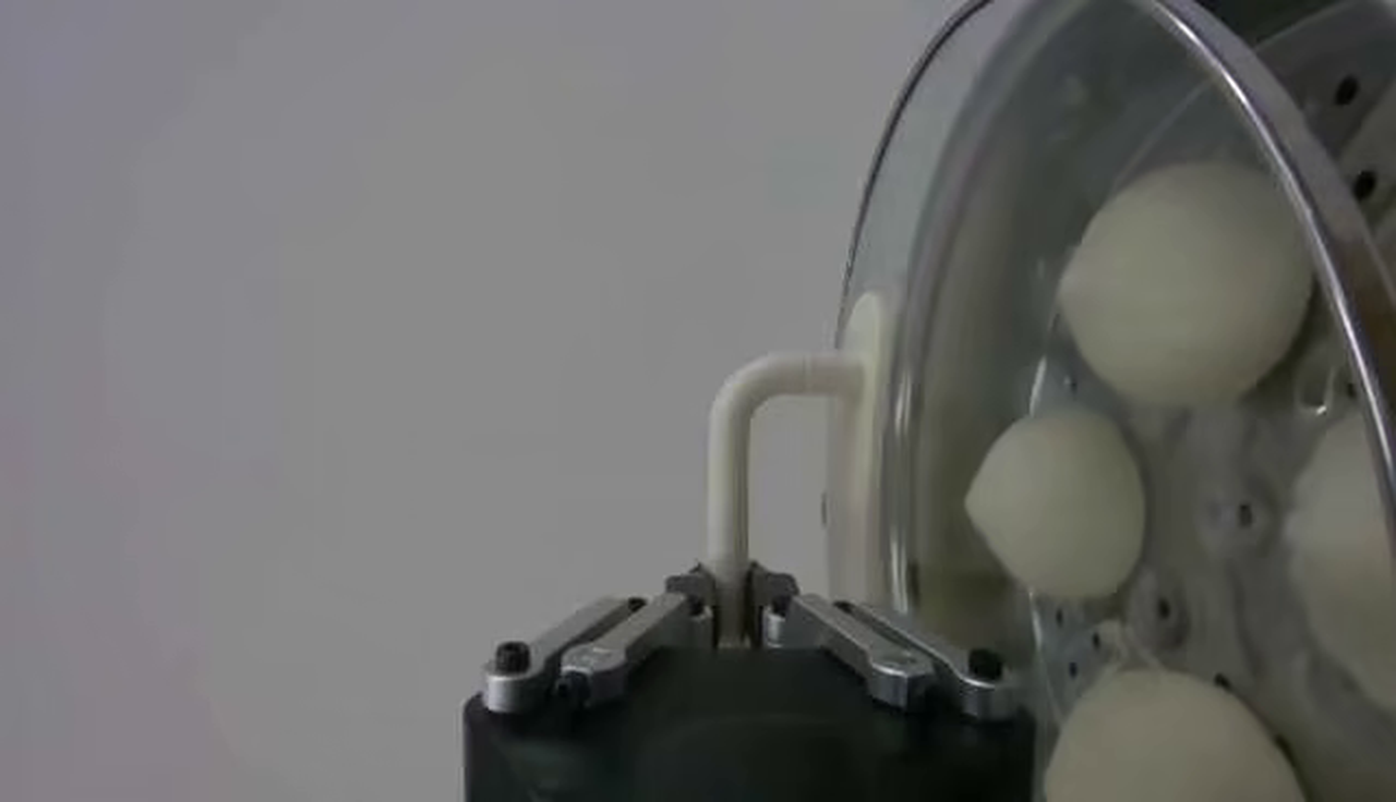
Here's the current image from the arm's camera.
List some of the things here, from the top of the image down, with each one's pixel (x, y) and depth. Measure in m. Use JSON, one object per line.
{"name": "white steamed bun", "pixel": [1192, 282], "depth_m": 0.190}
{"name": "white steamed bun", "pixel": [1056, 497], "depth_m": 0.250}

